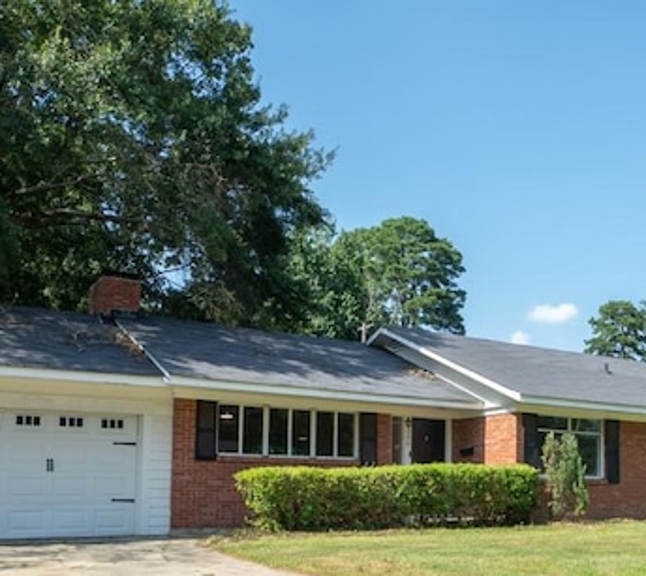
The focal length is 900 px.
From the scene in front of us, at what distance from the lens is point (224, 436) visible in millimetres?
16160

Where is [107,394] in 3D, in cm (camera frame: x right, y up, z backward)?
(-357, -181, -1529)

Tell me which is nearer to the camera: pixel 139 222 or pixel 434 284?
pixel 139 222

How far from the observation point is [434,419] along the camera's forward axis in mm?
18942

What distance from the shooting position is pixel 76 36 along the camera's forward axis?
67.6 ft

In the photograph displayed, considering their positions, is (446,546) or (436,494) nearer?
(446,546)

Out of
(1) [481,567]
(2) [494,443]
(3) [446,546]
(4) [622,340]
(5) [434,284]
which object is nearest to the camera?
(1) [481,567]

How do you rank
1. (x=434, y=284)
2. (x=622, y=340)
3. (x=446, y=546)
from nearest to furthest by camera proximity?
(x=446, y=546) → (x=434, y=284) → (x=622, y=340)

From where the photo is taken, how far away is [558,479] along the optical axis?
55.7 ft

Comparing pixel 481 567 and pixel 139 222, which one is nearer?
pixel 481 567

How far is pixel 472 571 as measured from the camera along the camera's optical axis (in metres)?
9.31

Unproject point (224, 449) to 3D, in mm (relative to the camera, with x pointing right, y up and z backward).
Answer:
(-1751, -2903, -16148)

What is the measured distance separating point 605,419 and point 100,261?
1306cm

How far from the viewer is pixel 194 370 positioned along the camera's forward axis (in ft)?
51.0

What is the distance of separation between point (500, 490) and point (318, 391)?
12.5 ft

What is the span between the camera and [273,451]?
16.6 m

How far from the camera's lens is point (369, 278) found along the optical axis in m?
52.2

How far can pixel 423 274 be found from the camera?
2272 inches

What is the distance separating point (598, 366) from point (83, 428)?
45.7ft

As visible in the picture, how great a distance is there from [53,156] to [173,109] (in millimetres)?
2772

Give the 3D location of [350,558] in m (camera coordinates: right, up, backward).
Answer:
(0.33, -3.23, -10.57)

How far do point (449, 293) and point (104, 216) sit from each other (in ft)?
124

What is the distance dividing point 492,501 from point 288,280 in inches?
399
